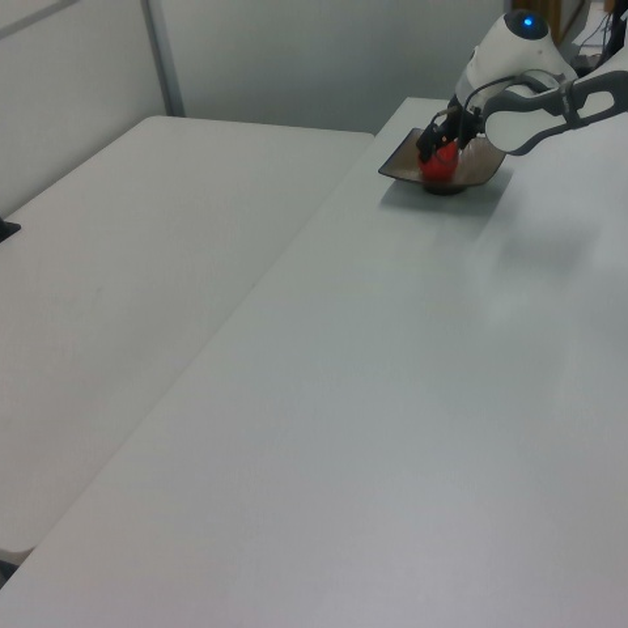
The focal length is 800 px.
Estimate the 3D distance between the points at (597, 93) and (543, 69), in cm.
15.8
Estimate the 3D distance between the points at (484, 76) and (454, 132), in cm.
16.4
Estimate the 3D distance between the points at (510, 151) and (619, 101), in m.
0.19
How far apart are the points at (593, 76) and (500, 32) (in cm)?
18.7
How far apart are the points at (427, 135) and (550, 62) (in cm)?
27.0
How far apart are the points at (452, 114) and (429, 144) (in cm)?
6.6
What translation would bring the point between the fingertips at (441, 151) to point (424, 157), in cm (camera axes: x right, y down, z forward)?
-3.5, 1.9, -3.6
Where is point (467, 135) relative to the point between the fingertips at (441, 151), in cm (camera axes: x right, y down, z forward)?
4.8, -2.7, -1.2
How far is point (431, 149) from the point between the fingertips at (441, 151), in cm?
7.3
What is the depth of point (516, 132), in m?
1.20
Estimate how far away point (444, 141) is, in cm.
144.4
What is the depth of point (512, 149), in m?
1.23
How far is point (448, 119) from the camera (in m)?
1.41
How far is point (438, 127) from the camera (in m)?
1.41
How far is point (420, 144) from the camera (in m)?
1.45
